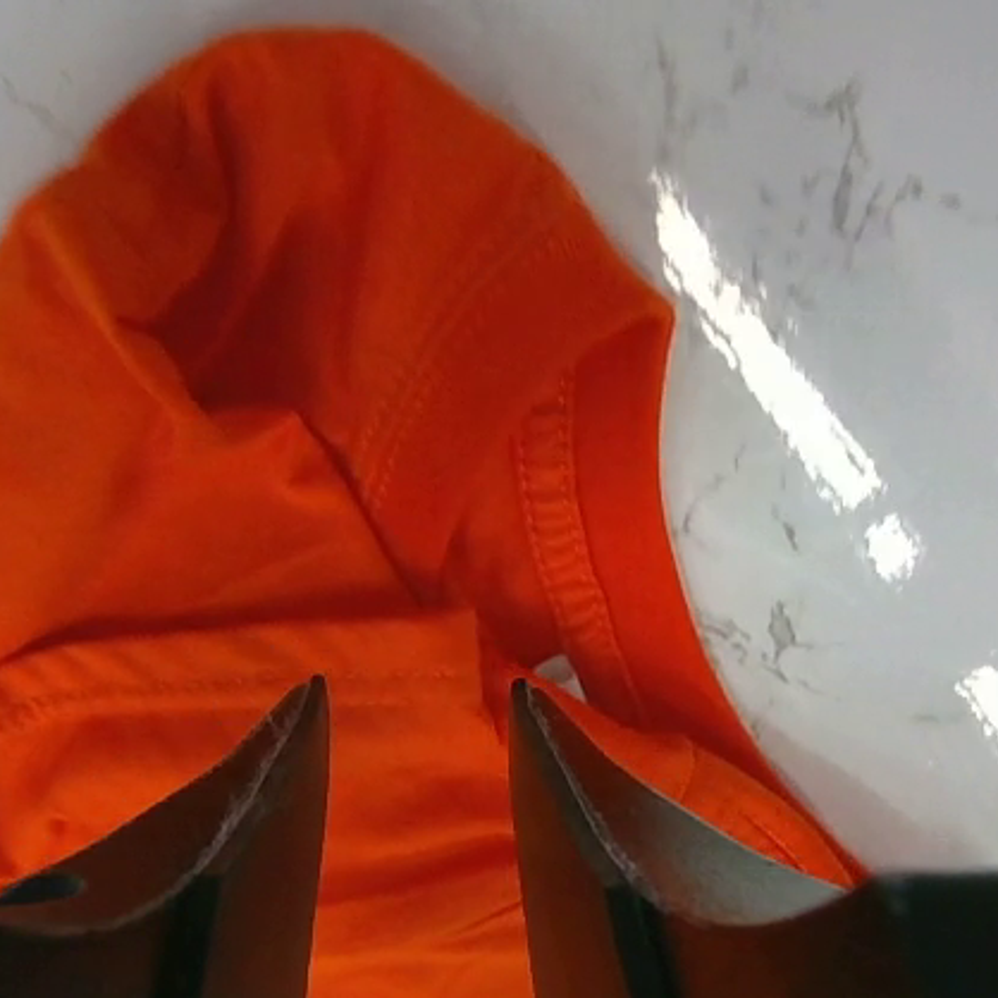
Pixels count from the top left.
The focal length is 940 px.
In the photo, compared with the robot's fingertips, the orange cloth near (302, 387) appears higher.
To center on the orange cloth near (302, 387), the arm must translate left.
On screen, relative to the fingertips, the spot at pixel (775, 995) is lower.
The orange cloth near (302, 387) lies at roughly 17.1 centimeters from the camera.
